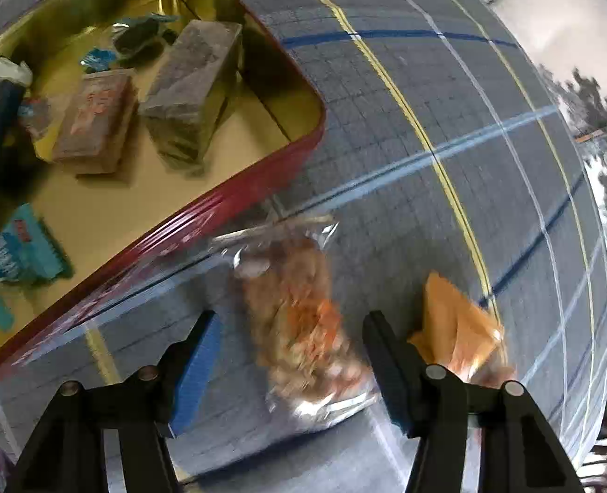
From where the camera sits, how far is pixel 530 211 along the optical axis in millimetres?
195

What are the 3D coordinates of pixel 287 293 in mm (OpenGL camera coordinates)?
(-7, -20, -119)

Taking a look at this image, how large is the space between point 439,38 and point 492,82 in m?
0.070

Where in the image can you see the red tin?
(183, 225)

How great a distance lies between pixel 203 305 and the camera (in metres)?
0.125

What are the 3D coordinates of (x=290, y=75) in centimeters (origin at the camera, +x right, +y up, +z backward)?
(-0.5, 6.8, -10.0)

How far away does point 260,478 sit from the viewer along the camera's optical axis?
0.120 m

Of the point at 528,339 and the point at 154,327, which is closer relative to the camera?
the point at 154,327

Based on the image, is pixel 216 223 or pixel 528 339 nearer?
pixel 216 223

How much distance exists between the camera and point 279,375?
11.7 cm

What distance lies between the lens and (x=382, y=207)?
15.4 cm

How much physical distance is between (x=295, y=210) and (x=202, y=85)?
74mm

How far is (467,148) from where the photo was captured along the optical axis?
7.08 inches

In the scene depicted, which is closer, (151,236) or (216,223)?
(151,236)

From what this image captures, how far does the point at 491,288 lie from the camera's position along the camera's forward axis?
17.1cm

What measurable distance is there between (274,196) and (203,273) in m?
0.051

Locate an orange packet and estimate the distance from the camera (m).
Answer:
(459,323), 0.133 m

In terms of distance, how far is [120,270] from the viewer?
0.266ft

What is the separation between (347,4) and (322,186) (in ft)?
0.562
